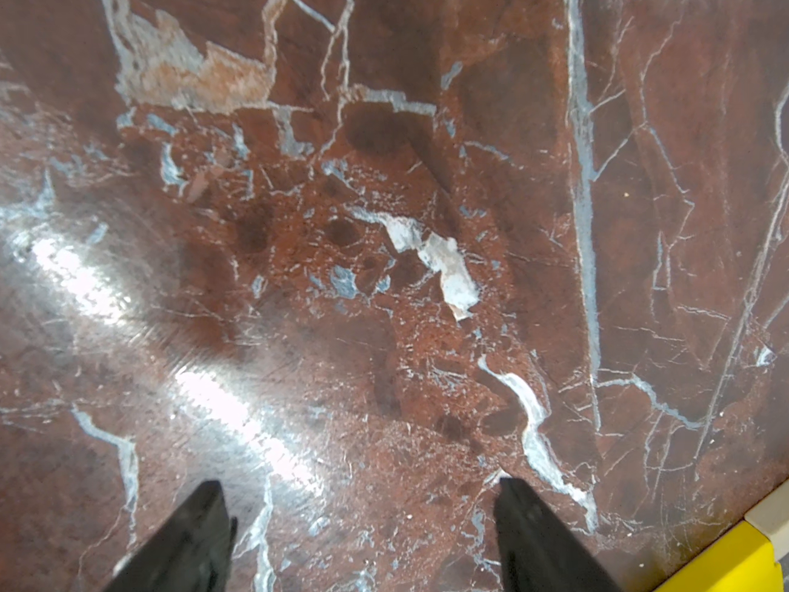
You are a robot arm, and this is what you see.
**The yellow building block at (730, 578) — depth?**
about 0.229 m

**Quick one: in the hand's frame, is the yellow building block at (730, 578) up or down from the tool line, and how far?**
down: 0.160 m

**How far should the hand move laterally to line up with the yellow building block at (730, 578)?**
right: 0.207 m

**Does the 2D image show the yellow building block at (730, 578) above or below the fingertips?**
below

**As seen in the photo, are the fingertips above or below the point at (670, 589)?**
above

